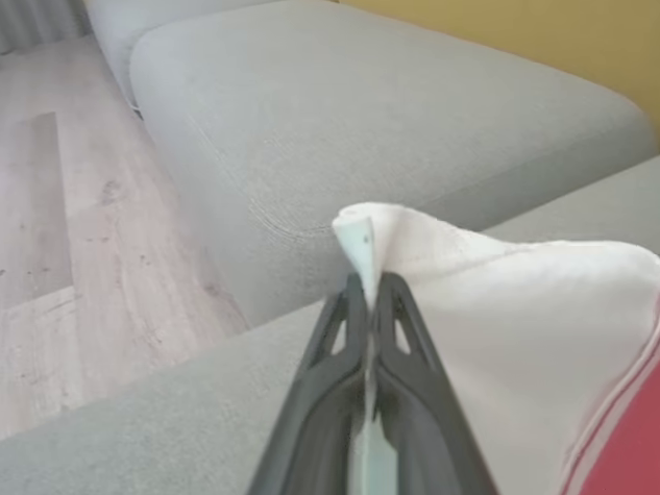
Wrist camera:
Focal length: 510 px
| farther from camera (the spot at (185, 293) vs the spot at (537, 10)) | The spot at (185, 293). |
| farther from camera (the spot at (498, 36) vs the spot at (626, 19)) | The spot at (498, 36). |
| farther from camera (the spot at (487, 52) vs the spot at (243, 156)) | The spot at (487, 52). |
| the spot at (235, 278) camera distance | 63.5cm. |
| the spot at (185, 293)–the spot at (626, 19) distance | 86.3cm. |
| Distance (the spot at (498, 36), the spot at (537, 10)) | 10.6cm. |
